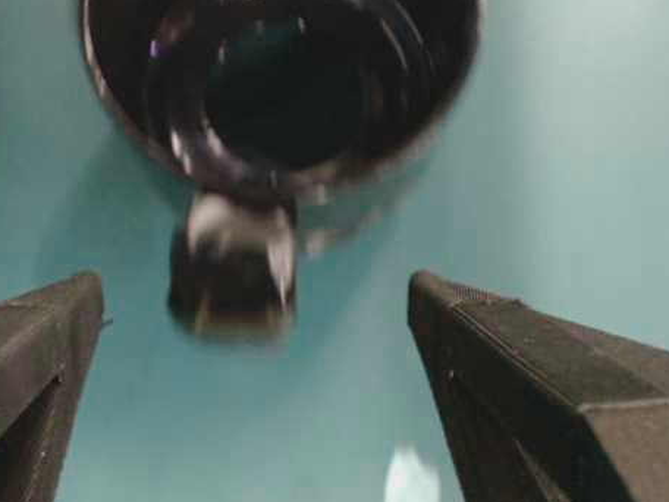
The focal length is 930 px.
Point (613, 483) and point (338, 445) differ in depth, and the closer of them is point (613, 483).
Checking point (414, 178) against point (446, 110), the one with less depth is point (446, 110).
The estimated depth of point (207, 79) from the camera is 211 millimeters.
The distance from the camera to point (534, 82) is 233 millimeters.
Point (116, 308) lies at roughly 218 millimeters from the camera.
